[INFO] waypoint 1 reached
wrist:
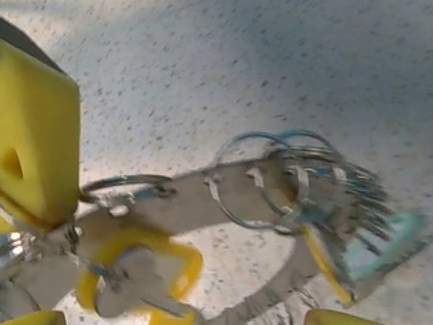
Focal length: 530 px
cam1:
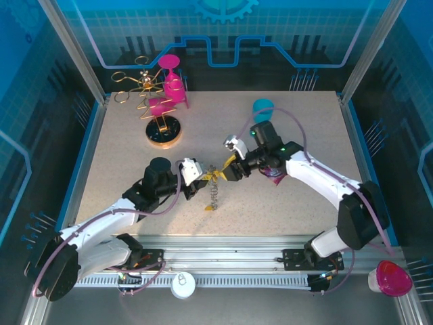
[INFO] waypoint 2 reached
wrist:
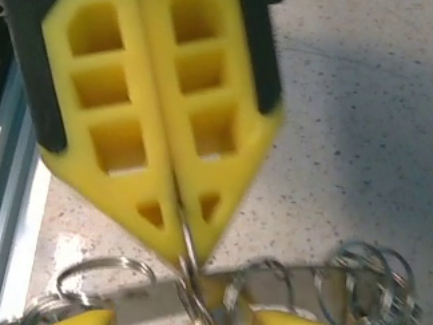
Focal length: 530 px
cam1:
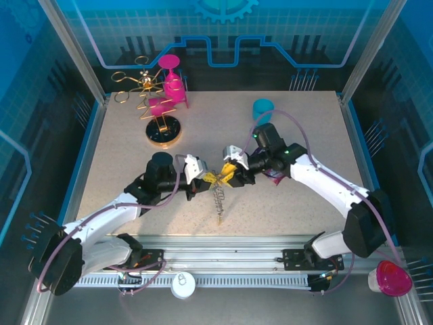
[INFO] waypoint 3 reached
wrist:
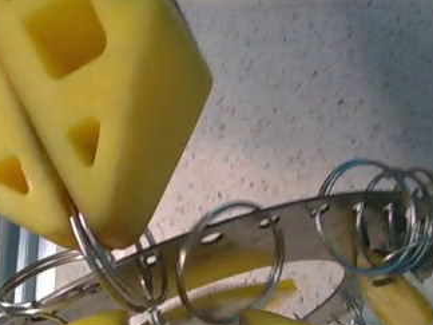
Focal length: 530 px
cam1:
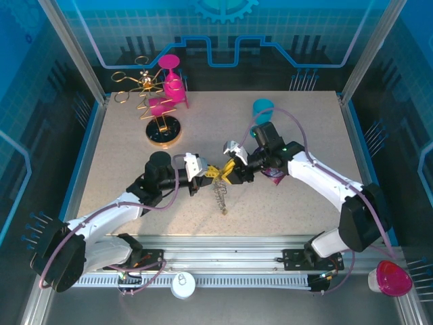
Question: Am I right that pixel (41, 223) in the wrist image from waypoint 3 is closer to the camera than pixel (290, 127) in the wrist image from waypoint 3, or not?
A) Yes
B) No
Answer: A

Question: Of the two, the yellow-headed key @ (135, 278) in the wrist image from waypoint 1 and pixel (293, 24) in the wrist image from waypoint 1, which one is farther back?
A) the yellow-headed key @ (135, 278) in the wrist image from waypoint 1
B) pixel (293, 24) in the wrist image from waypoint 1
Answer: B

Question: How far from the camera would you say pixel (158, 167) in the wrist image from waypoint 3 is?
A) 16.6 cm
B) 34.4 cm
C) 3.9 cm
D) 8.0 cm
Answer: D

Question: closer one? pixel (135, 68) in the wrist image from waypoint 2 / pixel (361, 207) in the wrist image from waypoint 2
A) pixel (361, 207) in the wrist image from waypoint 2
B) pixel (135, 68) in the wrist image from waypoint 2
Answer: B

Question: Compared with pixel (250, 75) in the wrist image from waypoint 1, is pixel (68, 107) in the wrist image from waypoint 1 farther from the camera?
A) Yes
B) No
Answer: B

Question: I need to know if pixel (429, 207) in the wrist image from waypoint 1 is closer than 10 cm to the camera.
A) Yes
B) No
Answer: B

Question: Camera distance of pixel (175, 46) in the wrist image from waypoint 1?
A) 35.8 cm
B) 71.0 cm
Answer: A

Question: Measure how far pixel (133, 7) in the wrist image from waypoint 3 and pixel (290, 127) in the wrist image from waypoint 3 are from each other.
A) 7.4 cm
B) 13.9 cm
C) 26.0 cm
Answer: C

